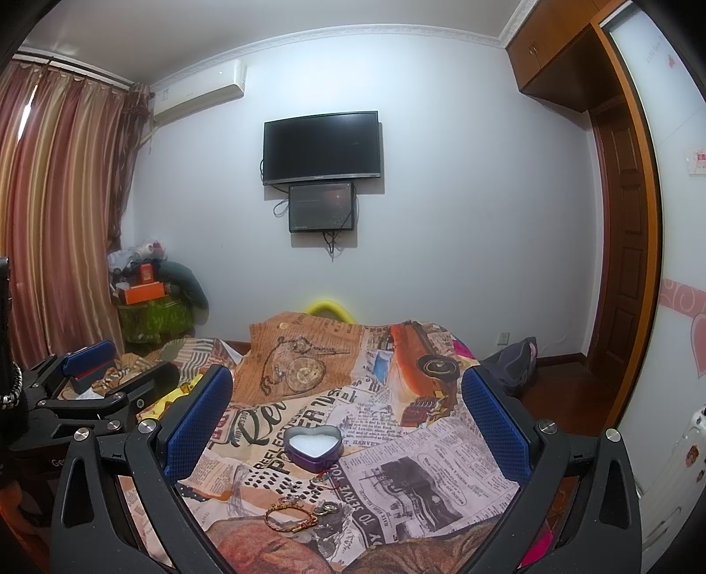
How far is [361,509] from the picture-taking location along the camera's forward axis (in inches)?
10.82

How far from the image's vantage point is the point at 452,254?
5.205 ft

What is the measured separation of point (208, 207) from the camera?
1.704 metres

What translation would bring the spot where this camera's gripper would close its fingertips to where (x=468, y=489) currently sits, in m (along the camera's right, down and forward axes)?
(0.184, 0.255, 0.164)

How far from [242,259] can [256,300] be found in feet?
0.973

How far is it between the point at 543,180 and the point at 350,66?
5.043 feet

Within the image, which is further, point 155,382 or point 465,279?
point 465,279

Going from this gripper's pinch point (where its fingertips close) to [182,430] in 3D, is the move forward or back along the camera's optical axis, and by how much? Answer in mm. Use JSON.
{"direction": "back", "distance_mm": 57}

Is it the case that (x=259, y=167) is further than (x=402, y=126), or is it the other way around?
(x=259, y=167)

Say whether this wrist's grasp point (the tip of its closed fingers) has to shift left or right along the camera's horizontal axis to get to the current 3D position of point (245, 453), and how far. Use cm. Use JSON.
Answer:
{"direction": "left", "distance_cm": 18.2}

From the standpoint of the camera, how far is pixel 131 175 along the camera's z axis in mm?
1662

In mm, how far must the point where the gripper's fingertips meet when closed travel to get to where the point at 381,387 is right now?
595

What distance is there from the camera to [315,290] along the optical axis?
173.8cm

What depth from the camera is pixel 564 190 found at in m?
1.368

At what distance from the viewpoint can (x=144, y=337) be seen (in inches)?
57.28

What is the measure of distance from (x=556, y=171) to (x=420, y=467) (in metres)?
2.041

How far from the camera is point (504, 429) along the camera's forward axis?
0.079m

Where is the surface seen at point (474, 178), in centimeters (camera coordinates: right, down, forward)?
(81.6, -71.1, 146.7)

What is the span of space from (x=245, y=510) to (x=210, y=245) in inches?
71.44

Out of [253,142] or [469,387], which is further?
[253,142]

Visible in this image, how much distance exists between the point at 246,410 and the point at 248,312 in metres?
1.377

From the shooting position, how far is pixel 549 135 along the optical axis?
129.5 centimetres

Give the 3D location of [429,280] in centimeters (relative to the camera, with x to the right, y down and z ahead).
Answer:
(52.8, -7.0, 163.8)

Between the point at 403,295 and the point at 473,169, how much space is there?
93.4 centimetres

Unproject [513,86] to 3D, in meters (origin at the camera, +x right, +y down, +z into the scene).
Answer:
(1.225, -1.485, 1.250)
